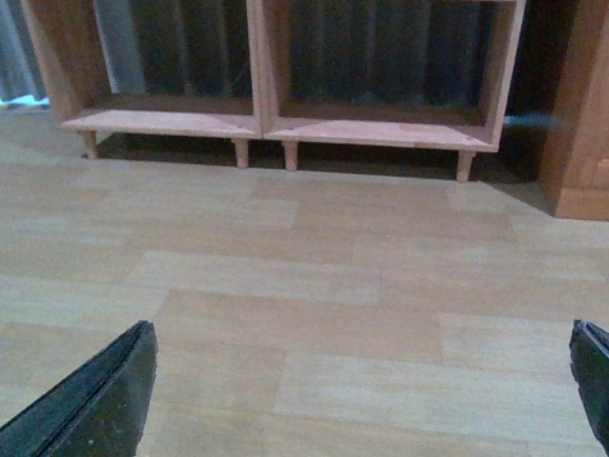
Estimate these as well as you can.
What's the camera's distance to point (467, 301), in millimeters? About 903 mm from the camera.
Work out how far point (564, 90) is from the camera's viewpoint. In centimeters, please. About 110.8 cm from the camera.
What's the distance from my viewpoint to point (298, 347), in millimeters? 817 mm from the camera.
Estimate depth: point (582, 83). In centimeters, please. 102.8 cm or so.
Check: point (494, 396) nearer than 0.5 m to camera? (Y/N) N
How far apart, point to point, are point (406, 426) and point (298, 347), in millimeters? They're about 212 mm apart.
